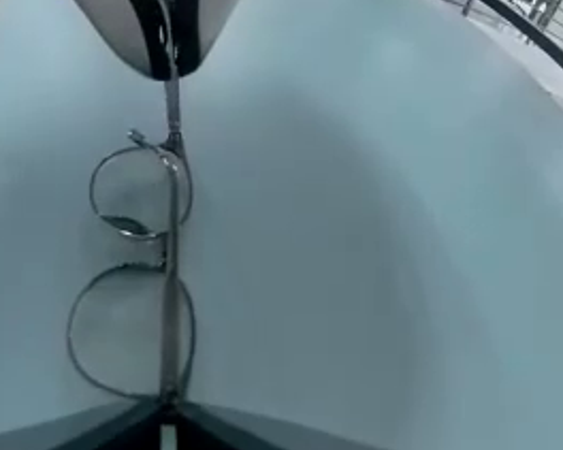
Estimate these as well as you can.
Report the depth value at the point at (18,175).
0.149 meters, roughly.
What is the depth value of the point at (393,393)?
Roughly 0.146 meters.
Between the point at (252,37) and the point at (246,348), what's closest to the camera?
The point at (246,348) sits closer.
camera to the point at (173,267) distance pls
Depth: 0.148 meters.
